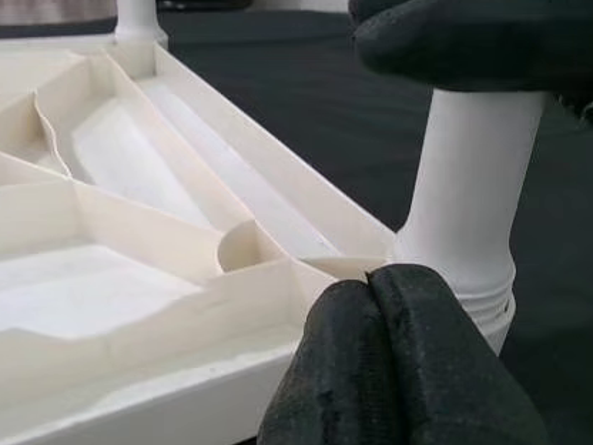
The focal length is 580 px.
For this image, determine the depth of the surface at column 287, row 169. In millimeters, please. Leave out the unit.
318
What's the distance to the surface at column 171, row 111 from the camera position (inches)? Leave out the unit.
18.1
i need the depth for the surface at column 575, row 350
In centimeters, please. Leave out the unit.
24.3
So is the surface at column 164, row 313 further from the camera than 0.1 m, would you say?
yep
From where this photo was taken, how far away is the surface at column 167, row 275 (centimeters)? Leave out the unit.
26.2
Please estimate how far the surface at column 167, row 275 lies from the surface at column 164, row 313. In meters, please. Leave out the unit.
0.085
